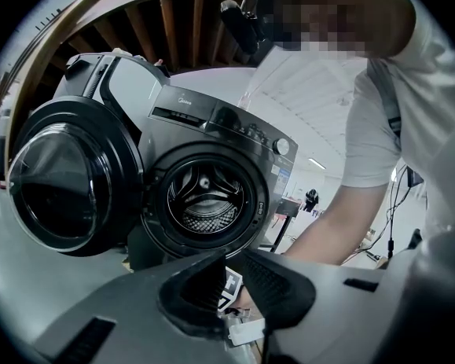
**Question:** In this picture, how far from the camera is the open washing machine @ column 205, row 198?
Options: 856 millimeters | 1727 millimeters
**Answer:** 856 millimeters

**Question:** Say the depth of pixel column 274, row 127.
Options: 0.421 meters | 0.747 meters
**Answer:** 0.421 meters

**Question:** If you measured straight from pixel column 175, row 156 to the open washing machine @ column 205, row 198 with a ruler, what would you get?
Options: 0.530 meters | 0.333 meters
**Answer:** 0.530 meters

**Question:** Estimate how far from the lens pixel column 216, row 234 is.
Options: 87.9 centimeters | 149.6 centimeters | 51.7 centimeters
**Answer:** 51.7 centimeters

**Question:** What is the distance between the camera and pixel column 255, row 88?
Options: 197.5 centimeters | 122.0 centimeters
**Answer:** 197.5 centimeters

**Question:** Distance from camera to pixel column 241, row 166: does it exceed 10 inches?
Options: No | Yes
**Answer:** Yes

